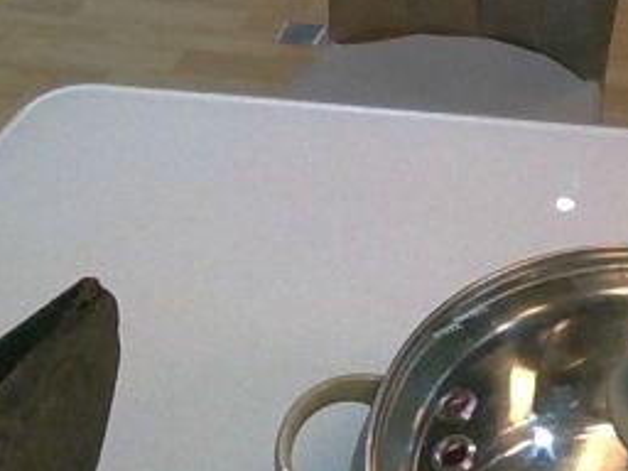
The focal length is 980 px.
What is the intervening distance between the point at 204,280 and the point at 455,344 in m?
0.293

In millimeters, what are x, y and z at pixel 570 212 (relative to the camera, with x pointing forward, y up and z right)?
(703, 17, 187)

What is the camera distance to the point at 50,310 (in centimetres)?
9.7

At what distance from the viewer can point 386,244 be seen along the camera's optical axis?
0.687 metres

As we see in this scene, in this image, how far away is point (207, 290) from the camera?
662 mm

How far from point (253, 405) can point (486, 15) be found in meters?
0.992

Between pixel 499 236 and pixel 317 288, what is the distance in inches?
5.31

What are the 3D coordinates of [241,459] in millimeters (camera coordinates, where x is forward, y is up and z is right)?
(539, -116, -36)

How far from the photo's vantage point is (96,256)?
699 mm

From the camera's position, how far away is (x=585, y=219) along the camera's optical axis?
0.697 m

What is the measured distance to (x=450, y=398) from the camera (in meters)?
0.395

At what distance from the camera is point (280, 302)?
645 mm

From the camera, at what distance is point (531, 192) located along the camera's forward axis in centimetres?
72.5

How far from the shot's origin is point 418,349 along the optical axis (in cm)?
40.4

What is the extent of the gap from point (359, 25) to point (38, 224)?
2.722ft

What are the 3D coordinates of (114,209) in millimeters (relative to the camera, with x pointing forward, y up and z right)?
(740, 21, -144)
